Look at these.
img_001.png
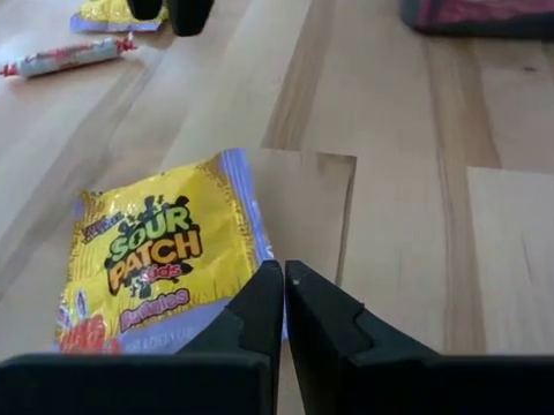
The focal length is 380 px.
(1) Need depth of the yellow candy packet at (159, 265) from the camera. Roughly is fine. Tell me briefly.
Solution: About 12 cm from the camera.
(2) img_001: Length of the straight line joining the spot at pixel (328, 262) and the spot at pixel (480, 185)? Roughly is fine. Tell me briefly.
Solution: About 7 cm.
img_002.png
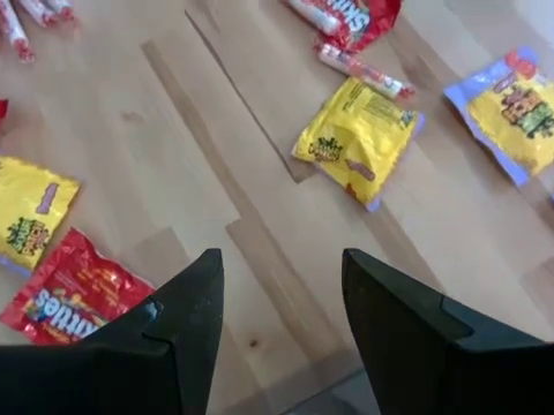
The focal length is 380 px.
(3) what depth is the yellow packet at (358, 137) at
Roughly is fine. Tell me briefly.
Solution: Roughly 25 cm.
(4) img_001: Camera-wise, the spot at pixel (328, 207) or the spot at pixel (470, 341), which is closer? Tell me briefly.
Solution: Should be the spot at pixel (470, 341).
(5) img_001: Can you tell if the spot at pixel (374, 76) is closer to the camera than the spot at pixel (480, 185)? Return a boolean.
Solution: False
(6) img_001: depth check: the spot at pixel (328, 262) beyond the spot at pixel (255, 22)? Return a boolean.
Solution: False
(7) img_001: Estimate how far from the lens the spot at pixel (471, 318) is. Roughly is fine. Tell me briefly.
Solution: It's about 12 cm away.
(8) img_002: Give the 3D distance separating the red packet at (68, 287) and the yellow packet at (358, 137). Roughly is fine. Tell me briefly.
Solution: Around 21 cm.
